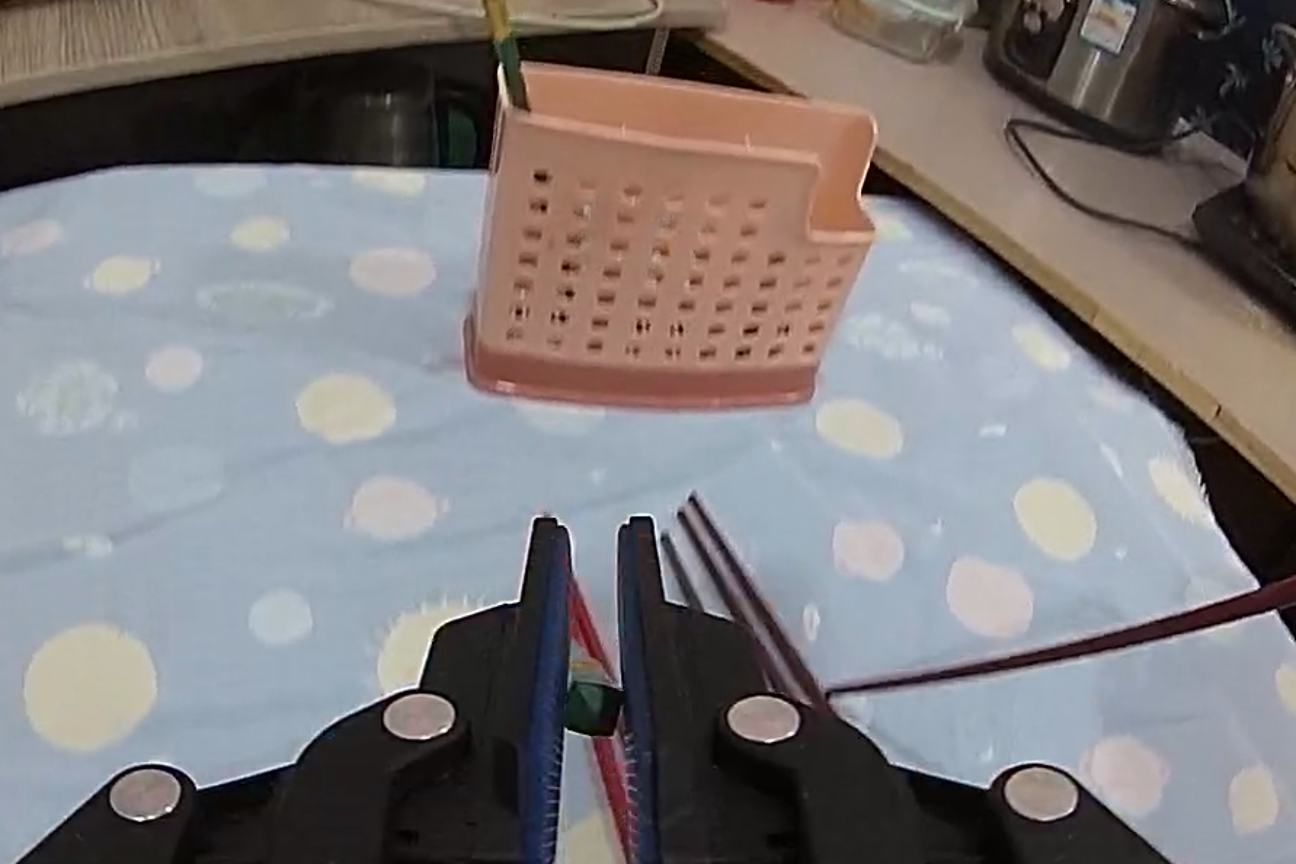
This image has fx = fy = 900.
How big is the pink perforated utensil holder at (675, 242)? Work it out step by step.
Physical size ≈ 15.8 cm
Edges: (651, 406), (698, 85)
Size in pixels = √((698 − 651)² + (406 − 85)²) = 324 px
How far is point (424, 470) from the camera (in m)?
0.381
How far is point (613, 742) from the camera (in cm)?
29.3
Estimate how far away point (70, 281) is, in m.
0.432
